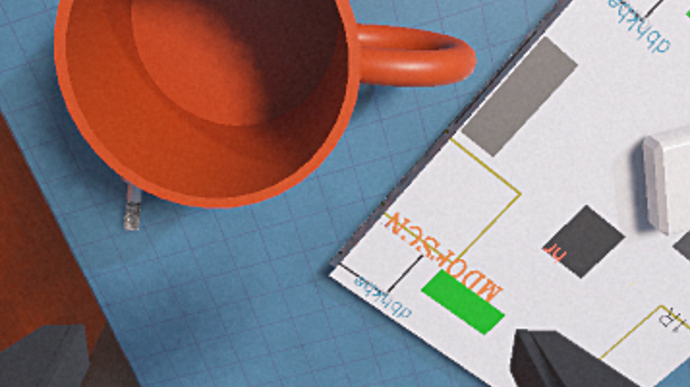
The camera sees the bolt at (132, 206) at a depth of 11 inches.
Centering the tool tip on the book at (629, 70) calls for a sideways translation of 4 inches right.
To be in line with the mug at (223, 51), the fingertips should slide 1 inch left.
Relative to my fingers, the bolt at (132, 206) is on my left.
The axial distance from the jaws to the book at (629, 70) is 6 inches.
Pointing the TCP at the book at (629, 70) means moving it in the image up.
